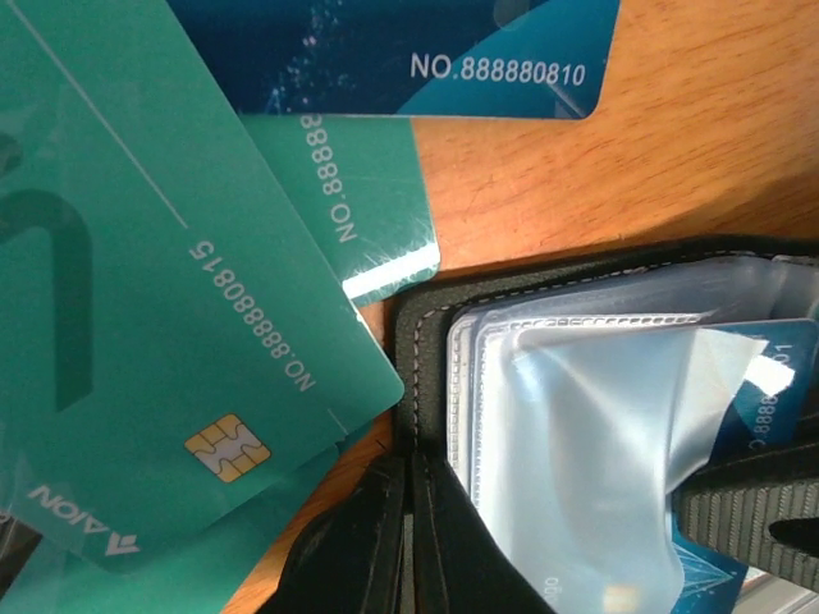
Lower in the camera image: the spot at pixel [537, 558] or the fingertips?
the spot at pixel [537, 558]
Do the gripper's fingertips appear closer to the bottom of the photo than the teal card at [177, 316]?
yes
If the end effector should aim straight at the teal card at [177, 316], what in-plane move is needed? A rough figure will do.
3 centimetres to the left, 4 centimetres up
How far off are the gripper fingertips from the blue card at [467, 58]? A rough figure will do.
7 centimetres
